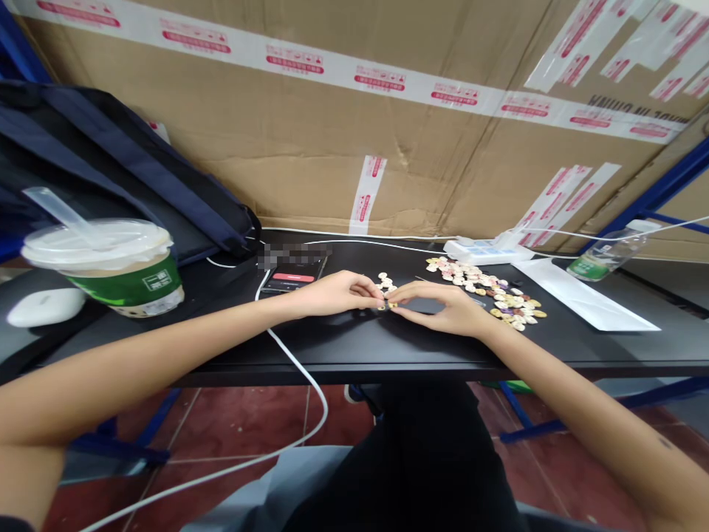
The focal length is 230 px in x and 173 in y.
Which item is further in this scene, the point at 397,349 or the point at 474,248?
the point at 474,248

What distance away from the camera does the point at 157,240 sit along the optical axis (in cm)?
24.8

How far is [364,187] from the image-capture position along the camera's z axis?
0.50 meters

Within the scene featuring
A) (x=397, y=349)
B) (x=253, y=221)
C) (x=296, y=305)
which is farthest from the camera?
(x=253, y=221)

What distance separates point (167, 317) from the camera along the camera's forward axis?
31.5cm

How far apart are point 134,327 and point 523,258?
0.71 m

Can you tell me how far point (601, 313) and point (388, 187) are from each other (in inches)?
19.53

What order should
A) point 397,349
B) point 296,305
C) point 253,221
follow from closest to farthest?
point 296,305 → point 397,349 → point 253,221

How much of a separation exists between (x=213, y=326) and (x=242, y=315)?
0.083ft

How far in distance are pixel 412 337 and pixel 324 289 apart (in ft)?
0.50

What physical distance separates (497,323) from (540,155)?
464mm

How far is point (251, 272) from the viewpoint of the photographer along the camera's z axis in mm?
395

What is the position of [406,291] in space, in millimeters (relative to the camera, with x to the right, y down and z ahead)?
(67, 42, 296)

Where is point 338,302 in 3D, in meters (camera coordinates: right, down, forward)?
(-0.017, 0.053, 0.262)

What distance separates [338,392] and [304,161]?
1075 mm

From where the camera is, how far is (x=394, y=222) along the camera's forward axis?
1.832 ft

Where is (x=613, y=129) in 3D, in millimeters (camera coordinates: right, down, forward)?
(483, -335, 417)

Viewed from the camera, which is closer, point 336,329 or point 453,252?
point 336,329

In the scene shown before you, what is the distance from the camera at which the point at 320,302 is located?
0.831 feet

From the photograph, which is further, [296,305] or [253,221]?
[253,221]

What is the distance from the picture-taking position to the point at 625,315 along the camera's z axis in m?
0.39

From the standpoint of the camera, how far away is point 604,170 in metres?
0.48

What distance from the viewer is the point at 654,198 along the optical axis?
0.51m
